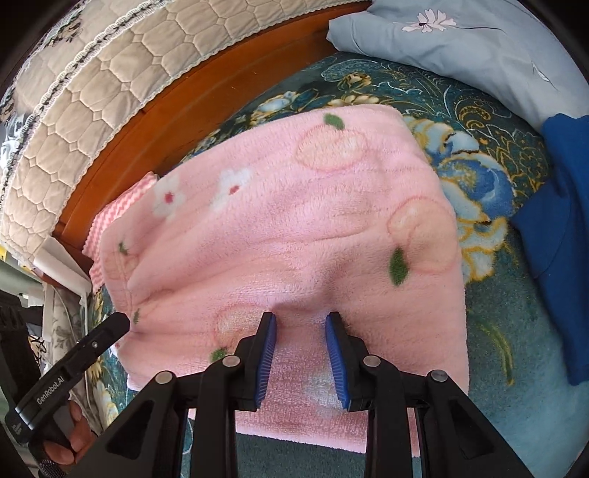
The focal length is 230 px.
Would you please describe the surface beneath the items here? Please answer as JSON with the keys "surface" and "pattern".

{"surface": "dark teal fabric", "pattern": "blue, cream and gold flowers"}

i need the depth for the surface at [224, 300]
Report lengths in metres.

The depth is 0.122 m.

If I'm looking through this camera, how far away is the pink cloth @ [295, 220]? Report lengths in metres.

Somewhere near 0.117 m.

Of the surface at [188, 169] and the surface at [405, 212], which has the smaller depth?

Closer: the surface at [405, 212]

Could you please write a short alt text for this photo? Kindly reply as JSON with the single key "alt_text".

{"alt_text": "Black gripper jaws with blue tips over a fuzzy pink cloth with a fruit and flower pattern, lying on a dark floral fabric."}

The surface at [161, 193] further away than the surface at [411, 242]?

yes

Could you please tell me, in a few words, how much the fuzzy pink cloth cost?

Sorry, the photo can't show its price.

